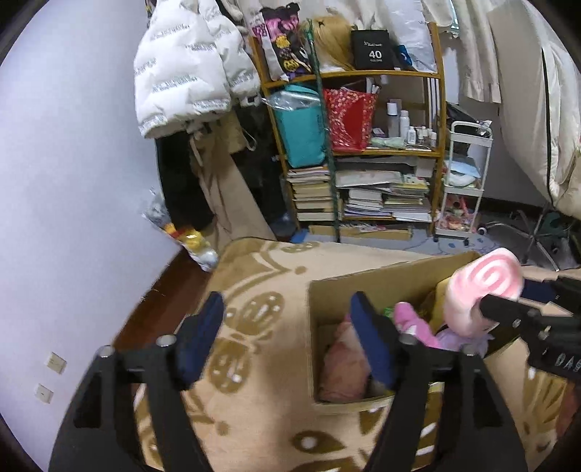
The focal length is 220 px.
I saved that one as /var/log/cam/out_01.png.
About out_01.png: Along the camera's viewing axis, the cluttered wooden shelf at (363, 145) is 0.799 metres out.
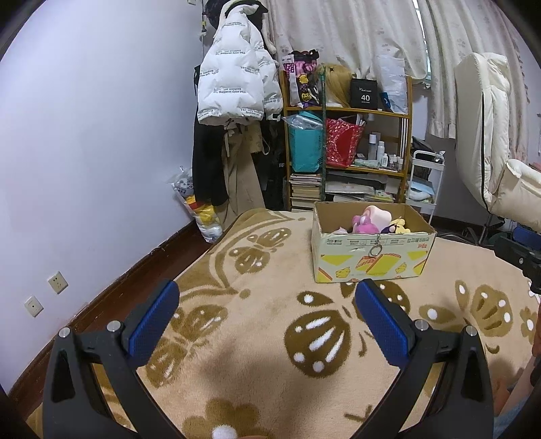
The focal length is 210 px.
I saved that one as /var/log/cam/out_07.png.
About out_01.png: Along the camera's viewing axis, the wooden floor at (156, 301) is 1.007 metres out.
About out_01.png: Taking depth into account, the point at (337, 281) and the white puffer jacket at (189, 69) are 0.661 metres apart.
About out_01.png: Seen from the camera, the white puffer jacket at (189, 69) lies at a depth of 0.461 metres.
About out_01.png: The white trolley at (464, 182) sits 0.685 metres from the camera.
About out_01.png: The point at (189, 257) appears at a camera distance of 1.209 metres.
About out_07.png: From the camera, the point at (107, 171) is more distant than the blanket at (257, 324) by 0.459 metres.
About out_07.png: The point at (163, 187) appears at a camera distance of 1.103 metres.
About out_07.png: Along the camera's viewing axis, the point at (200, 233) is 1.423 metres out.
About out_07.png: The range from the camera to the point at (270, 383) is 0.226 metres.
